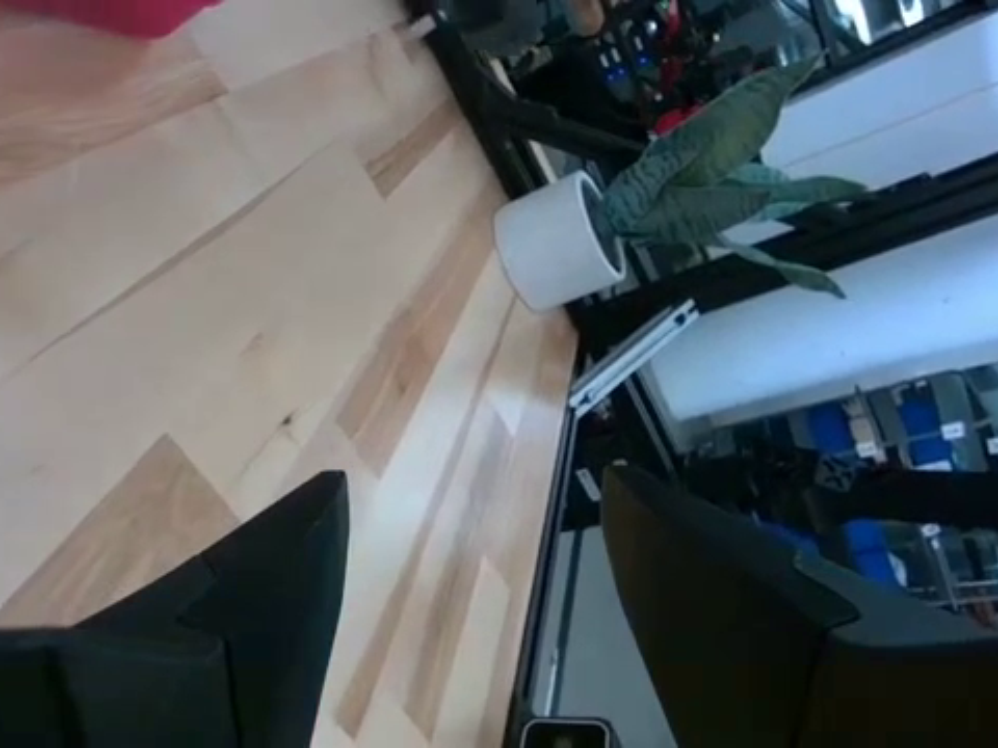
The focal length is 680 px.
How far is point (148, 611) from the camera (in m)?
0.061
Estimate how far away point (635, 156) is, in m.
0.544
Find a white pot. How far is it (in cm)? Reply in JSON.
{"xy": [547, 237], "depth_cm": 52.5}
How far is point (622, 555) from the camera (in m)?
0.098
